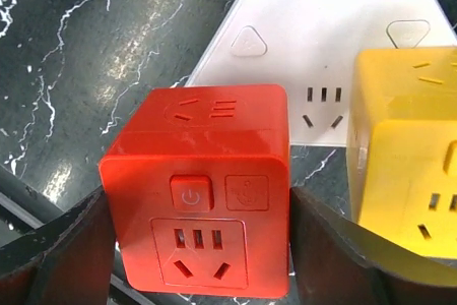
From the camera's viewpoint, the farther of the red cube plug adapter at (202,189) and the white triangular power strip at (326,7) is the white triangular power strip.
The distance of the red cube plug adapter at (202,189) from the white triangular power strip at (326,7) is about 95 millimeters.
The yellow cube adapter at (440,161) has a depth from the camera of 123 millimeters.
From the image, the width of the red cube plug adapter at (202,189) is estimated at 58 millimeters.
